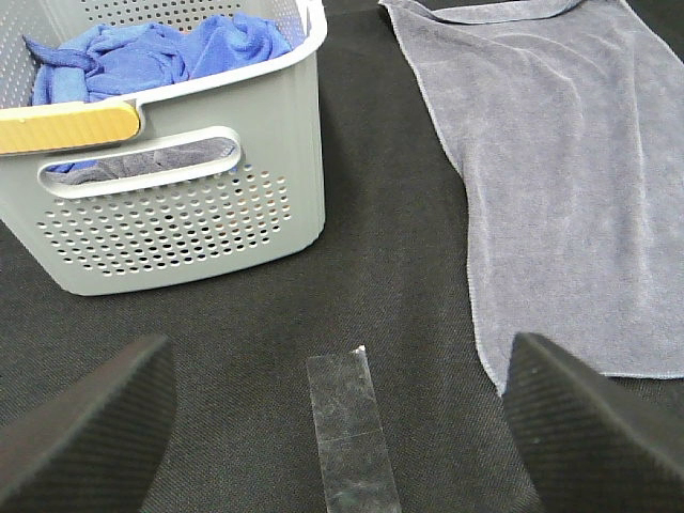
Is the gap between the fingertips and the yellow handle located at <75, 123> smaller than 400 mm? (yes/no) yes
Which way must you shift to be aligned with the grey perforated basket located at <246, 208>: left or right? left
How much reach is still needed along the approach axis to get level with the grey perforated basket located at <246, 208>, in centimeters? 26.9
